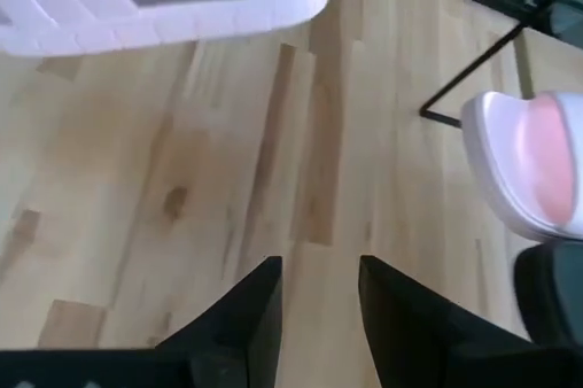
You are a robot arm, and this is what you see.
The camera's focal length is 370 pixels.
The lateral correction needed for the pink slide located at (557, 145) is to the right.
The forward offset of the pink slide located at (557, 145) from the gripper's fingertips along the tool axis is 5.2 in.
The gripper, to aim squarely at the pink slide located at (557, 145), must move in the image up.
